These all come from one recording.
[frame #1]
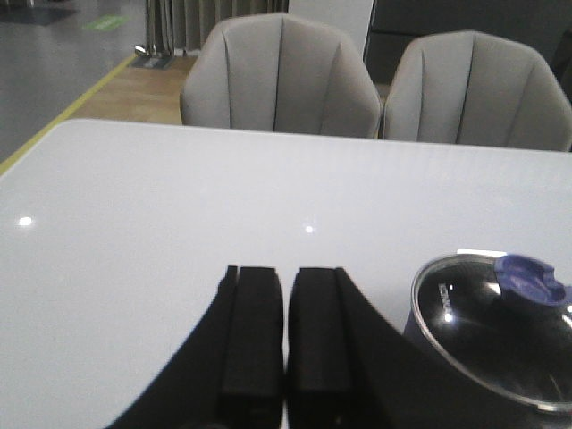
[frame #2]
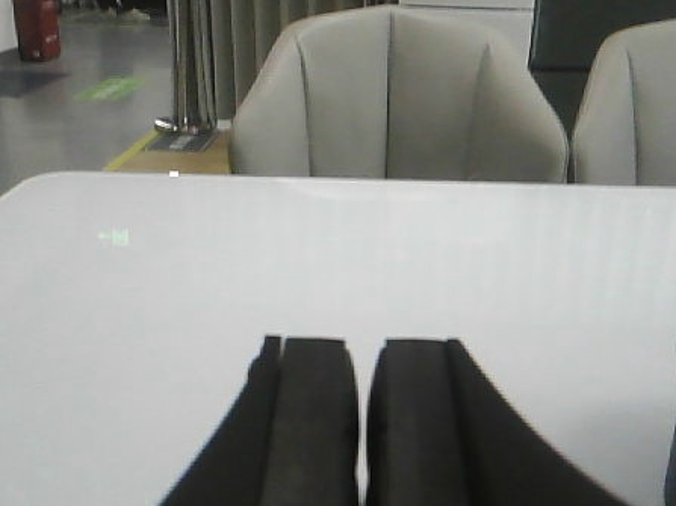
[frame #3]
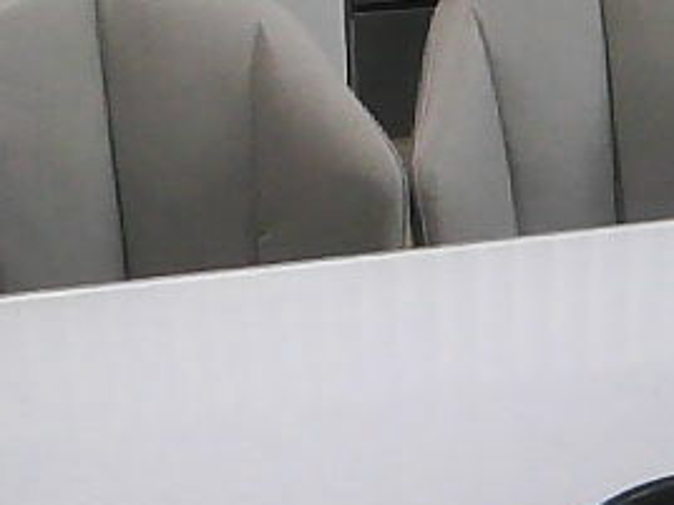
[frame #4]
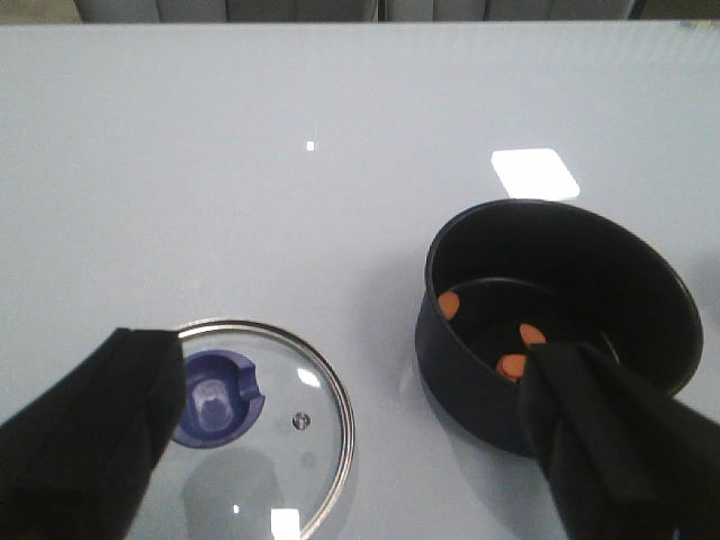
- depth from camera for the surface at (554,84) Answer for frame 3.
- approx. 124.4 cm
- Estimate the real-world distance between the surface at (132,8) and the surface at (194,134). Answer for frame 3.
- approx. 13.3 cm
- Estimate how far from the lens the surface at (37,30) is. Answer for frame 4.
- approx. 69.9 cm
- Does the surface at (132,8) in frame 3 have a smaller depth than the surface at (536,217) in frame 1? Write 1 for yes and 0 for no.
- 0
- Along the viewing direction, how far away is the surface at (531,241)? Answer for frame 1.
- approx. 65.4 cm
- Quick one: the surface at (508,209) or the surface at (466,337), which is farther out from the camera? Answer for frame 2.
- the surface at (508,209)
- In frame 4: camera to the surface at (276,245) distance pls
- approx. 47.7 cm
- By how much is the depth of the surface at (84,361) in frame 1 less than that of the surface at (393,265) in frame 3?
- 49.3 cm
